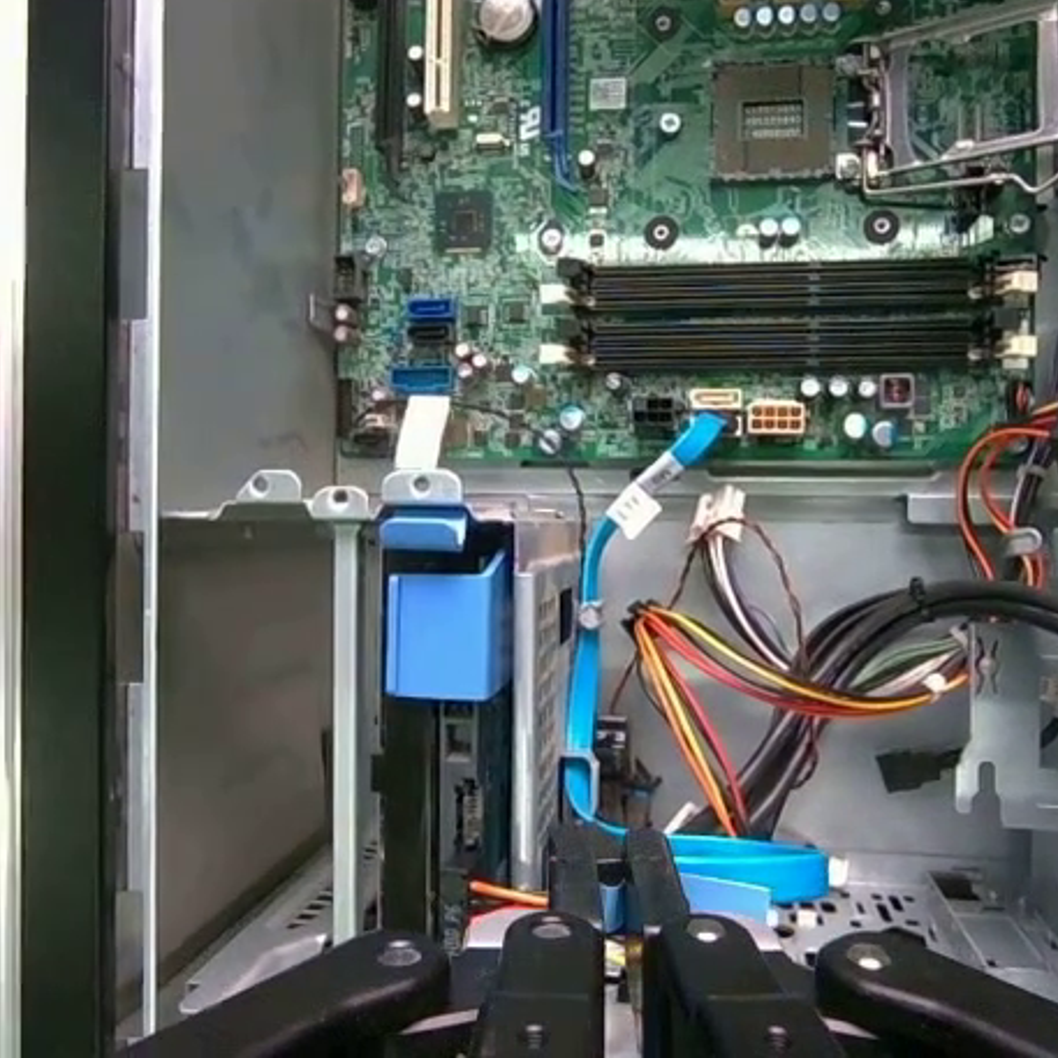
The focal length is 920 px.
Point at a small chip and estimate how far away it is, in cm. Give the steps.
Position in the image: (461, 211)
Edge pixels: (464, 193), (464, 253)
Apparent span = 253 − 193 = 60 px
Real span ≈ 2.2 cm
Distance from the camera = focal length × real span / apparent span = 920 × 2.2 / 60 = 33.7 cm
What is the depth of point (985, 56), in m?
0.308
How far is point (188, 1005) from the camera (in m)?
0.204
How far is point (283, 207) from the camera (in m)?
0.306
